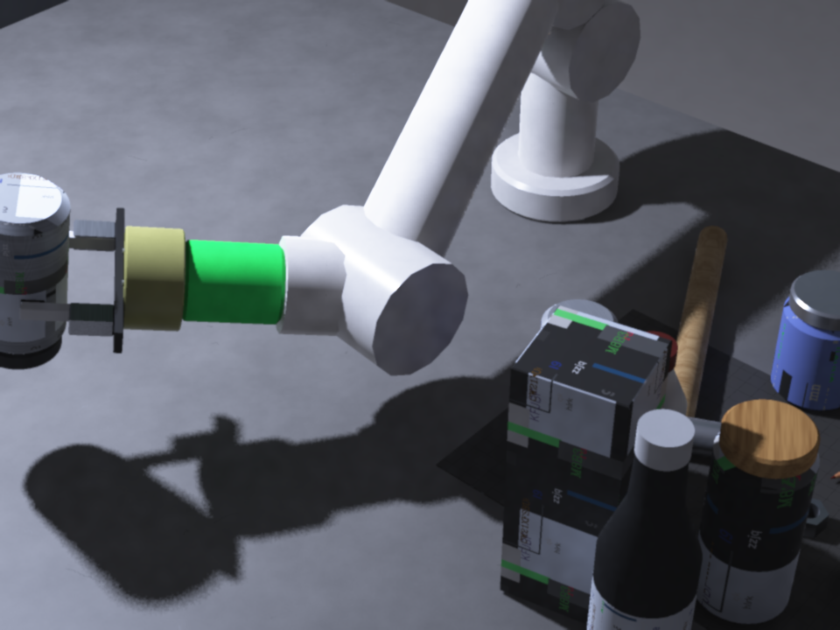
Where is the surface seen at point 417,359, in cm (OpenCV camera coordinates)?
(-0.2, 3.2, 105.0)

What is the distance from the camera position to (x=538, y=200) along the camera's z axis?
1322mm

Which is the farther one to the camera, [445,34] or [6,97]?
[445,34]

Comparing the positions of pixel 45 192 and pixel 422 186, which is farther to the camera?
pixel 422 186

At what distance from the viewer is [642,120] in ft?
4.875

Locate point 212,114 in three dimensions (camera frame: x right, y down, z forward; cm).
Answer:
(-21.3, -20.6, 149.6)

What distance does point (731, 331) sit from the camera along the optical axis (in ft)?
3.965

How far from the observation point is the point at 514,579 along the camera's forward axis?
967mm

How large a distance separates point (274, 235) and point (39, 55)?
0.452 m

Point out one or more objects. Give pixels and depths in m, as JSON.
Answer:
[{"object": "jar", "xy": [756, 509], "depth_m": 0.889}]

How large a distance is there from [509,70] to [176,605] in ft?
1.554

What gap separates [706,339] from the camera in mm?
1166

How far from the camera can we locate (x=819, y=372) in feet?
3.598

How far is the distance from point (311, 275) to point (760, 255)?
0.472 m

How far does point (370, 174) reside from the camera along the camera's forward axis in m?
1.403

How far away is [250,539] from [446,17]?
7.555 feet

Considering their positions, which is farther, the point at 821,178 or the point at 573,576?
the point at 821,178

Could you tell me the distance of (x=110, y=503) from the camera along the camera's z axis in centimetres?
104.8
